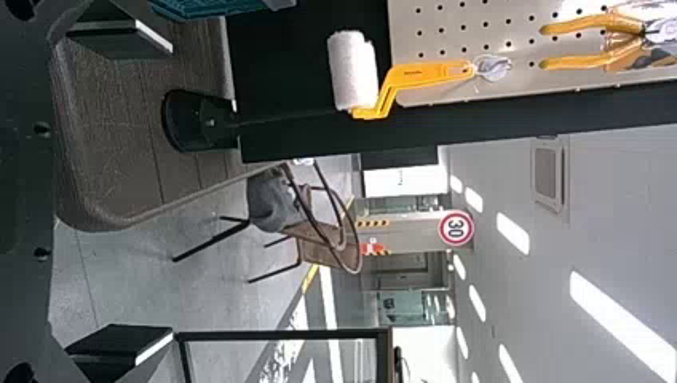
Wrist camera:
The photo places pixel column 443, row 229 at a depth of 5.20 meters.
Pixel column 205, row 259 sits 1.87 meters from the camera.
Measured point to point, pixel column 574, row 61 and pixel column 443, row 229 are 5.03 meters apart.
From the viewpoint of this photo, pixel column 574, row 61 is 0.38 meters away.
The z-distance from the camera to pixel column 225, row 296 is 2.04 meters.
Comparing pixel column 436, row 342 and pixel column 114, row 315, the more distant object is pixel column 436, row 342.
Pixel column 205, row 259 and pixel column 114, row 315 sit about 0.63 meters from each other.
